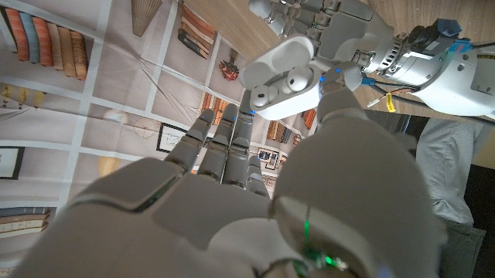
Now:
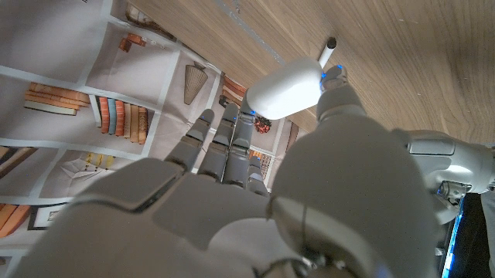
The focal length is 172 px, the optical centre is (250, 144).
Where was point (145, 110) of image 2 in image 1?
[81, 37]
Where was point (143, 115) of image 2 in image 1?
[78, 43]
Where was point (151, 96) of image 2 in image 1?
[87, 19]
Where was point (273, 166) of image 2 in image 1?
hidden
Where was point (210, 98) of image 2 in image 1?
[167, 31]
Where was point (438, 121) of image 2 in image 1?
hidden
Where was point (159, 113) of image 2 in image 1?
[101, 42]
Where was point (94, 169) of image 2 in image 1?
[18, 106]
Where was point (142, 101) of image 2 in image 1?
[74, 24]
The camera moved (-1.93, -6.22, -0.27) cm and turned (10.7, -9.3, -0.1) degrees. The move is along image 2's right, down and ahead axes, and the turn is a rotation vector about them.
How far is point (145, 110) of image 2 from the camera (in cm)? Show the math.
Same point in image 1: (81, 37)
Lens distortion: small, but non-square pixels can throw off triangulation
Depth ≈ 54.0 cm
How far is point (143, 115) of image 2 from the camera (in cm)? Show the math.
Same point in image 1: (78, 43)
Lens distortion: small, but non-square pixels can throw off triangulation
Depth ≈ 53.6 cm
